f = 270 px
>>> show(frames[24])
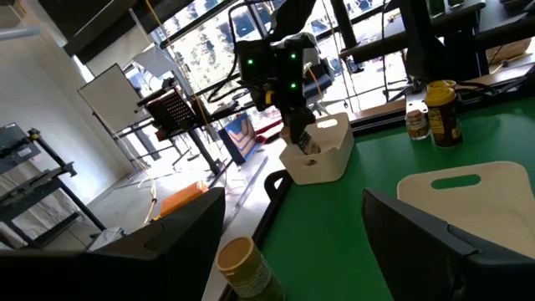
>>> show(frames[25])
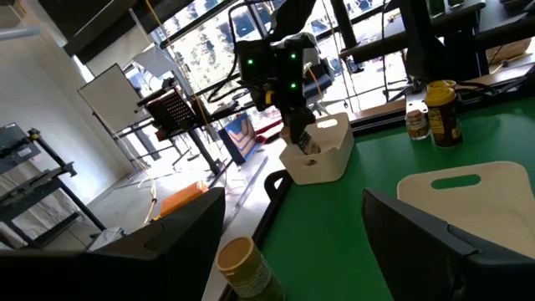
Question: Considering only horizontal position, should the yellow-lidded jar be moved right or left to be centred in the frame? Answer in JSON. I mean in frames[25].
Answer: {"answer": "left"}

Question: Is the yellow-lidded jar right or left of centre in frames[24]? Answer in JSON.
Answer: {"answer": "right"}

